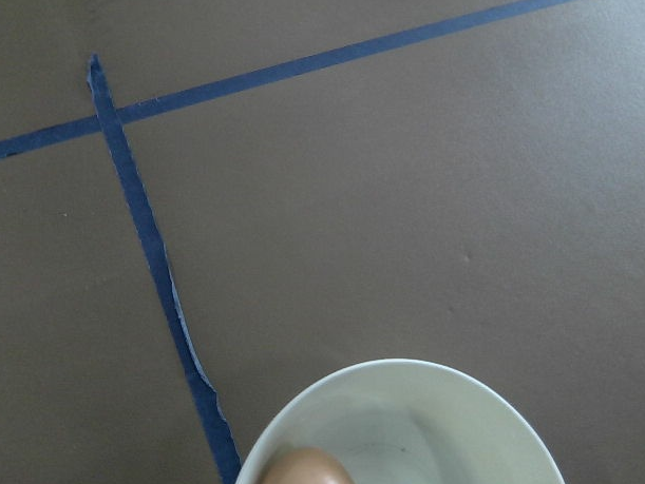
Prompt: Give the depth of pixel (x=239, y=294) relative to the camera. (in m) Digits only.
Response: 0.225

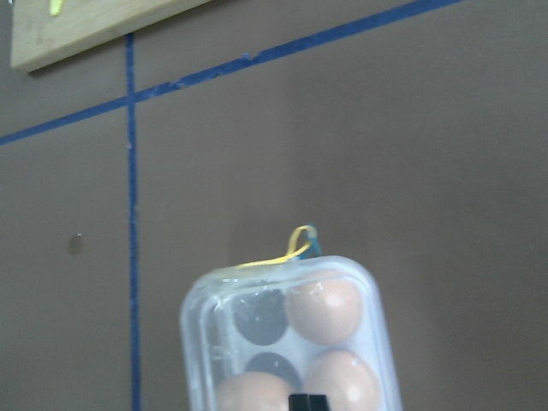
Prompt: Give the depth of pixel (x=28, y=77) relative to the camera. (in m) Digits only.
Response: 0.446

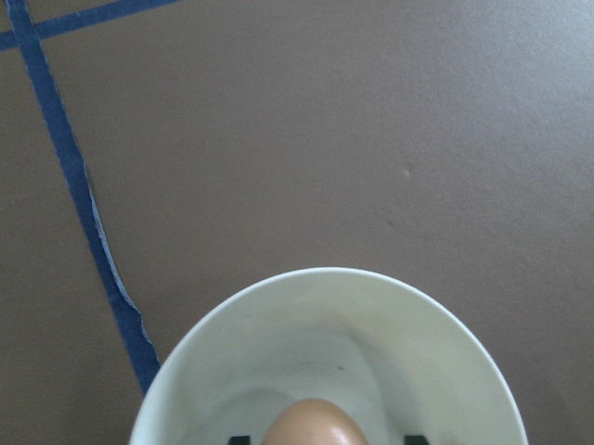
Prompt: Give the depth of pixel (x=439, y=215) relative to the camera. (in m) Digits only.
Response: 0.201

